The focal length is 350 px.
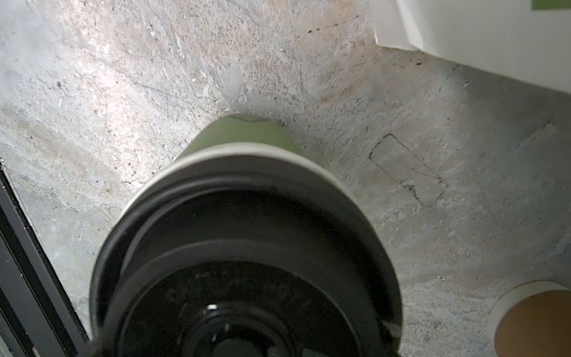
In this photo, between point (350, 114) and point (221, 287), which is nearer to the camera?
point (221, 287)

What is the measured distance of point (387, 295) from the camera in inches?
3.79

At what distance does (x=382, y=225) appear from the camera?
241mm

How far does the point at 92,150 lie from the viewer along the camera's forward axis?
19.8cm

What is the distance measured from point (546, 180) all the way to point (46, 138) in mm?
308

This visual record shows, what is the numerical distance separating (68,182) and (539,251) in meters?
0.311

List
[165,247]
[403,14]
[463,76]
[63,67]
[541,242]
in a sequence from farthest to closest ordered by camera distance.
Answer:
1. [541,242]
2. [463,76]
3. [63,67]
4. [403,14]
5. [165,247]

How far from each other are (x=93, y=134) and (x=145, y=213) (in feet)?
0.455

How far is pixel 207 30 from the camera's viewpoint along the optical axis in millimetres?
184

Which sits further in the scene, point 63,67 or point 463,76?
point 463,76

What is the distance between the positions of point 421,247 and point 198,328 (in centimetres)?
20.2

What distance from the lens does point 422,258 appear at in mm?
253

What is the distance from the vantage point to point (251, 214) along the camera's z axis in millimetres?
82

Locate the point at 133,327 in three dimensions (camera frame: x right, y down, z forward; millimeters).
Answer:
(-36, 33, 80)

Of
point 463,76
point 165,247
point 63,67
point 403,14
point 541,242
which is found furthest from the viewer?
point 541,242

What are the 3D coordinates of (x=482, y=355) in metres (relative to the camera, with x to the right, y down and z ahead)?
(0.142, 0.122, 0.290)

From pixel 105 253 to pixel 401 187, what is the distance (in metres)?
0.187

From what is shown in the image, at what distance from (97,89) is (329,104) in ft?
0.442

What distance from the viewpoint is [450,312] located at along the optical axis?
272 mm

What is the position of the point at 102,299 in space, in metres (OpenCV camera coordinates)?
(-0.050, 0.031, 0.090)

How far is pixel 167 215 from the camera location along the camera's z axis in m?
0.085

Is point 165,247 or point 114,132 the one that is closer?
point 165,247

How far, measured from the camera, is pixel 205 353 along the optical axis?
0.082 metres
